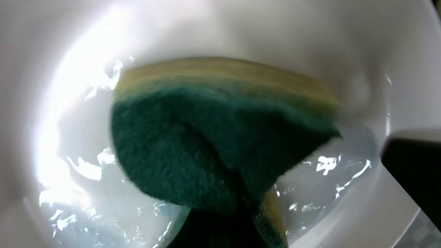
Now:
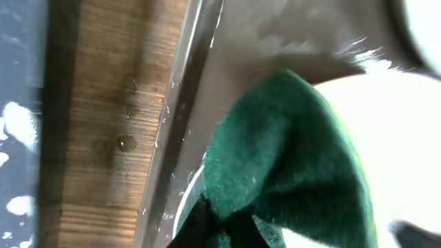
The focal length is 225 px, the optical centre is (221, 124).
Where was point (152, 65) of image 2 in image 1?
out of view
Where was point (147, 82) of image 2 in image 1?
out of view
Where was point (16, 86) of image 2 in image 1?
out of view
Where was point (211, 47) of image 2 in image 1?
out of view
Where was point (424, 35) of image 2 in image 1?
out of view
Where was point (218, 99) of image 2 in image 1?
out of view
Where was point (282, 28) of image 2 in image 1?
out of view
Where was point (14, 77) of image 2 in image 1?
out of view
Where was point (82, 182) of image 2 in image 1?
out of view
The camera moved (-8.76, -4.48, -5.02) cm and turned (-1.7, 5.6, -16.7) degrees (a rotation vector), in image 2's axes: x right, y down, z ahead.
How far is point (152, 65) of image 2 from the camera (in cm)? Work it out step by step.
Match in image 1: out of view, so can't triangulate
Depth by eye ≈ 9.4 cm
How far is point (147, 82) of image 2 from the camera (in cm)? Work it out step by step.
Match in image 1: out of view, so can't triangulate
Depth by eye ≈ 9.7 cm
